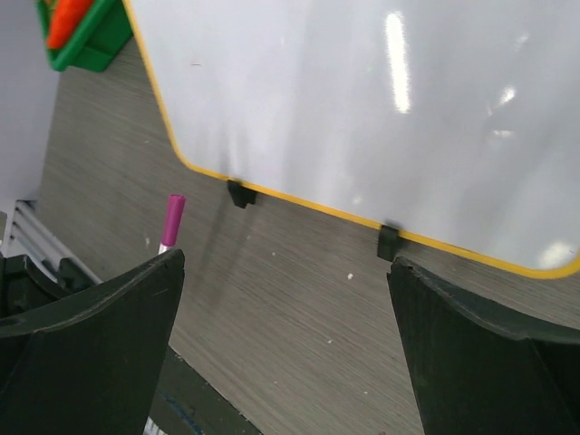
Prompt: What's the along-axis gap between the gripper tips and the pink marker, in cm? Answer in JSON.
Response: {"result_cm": 9.0}

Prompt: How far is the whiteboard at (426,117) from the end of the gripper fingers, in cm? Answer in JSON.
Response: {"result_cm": 11.8}

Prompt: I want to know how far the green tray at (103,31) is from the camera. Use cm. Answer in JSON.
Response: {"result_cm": 43.3}

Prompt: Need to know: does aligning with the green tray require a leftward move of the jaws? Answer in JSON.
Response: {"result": true}

